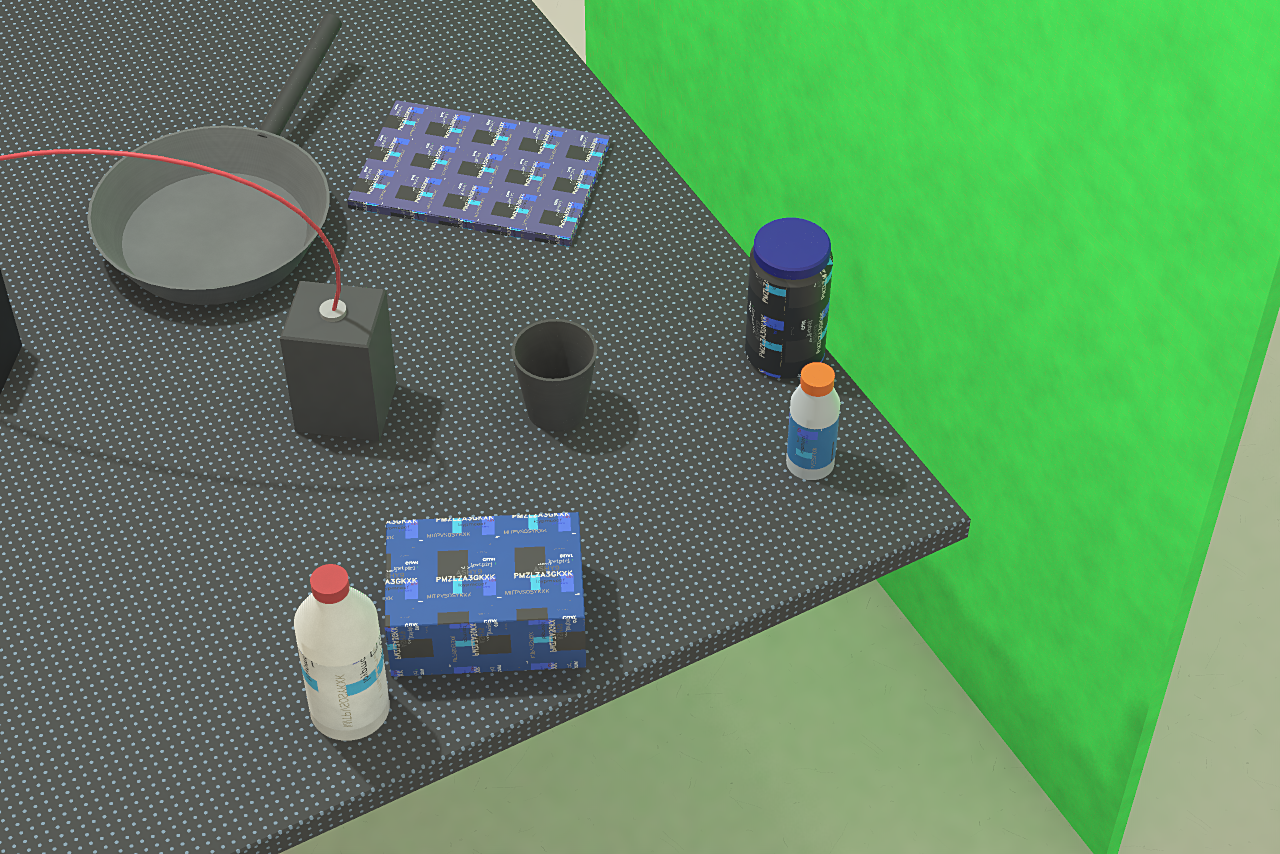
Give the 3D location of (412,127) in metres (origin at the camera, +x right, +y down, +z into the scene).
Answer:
(-0.240, -0.316, 2.436)

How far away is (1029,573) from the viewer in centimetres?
269.6

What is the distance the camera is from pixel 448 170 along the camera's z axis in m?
2.391

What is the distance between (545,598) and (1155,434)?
729 millimetres

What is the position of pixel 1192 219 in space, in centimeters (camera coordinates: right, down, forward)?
(51.1, -19.2, 213.8)

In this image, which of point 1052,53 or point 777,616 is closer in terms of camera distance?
point 777,616

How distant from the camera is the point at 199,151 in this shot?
7.839 feet

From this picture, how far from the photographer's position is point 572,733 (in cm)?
293.7

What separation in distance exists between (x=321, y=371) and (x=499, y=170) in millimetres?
394

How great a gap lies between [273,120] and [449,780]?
92.1 cm

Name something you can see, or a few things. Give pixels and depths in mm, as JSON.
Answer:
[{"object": "cup", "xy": [555, 372], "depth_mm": 2186}, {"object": "bottle", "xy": [813, 423], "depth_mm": 2069}]

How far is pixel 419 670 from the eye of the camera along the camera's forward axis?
1.975 metres

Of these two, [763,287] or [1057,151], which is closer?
[763,287]

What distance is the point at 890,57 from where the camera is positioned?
253.4cm

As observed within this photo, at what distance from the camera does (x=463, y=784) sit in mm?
2886

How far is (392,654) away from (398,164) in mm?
643

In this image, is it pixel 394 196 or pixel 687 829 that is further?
pixel 687 829

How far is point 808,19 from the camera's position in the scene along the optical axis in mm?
2673
